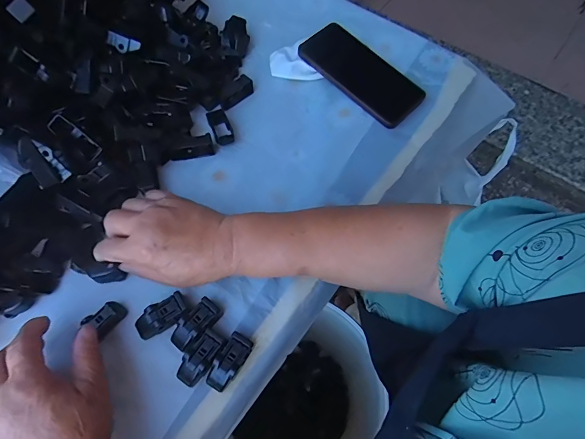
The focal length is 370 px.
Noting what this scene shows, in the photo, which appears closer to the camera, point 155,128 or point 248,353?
point 248,353

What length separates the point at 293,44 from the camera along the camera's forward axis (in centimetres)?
50.2

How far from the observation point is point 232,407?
1.042 ft

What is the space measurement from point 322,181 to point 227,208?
11.1 centimetres

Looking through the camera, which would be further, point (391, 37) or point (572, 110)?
point (572, 110)

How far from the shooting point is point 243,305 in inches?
13.94

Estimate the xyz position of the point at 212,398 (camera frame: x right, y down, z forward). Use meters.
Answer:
(-0.070, 0.156, 0.317)

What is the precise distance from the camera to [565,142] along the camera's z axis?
104.9 centimetres

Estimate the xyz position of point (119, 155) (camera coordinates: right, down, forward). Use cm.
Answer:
(-18.7, -6.9, 40.4)

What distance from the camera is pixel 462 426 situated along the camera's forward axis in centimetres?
23.9

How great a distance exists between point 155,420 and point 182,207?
18.4cm

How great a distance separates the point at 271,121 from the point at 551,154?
0.955 meters

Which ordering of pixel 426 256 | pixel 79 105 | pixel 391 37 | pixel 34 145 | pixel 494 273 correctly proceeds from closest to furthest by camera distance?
1. pixel 494 273
2. pixel 426 256
3. pixel 34 145
4. pixel 79 105
5. pixel 391 37

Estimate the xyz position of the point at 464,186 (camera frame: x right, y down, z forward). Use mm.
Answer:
(357, -68, 753)

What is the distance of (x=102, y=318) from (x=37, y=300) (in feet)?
0.248

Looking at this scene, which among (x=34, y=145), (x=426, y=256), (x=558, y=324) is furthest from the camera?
(x=34, y=145)

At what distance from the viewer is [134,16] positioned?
432 mm

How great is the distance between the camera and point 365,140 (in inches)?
17.76

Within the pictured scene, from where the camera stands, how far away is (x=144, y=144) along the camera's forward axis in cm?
40.3

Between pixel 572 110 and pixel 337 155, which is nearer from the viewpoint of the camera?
pixel 337 155

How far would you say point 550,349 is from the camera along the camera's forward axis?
8.21 inches

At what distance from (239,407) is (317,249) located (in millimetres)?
155

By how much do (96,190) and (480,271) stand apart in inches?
14.50
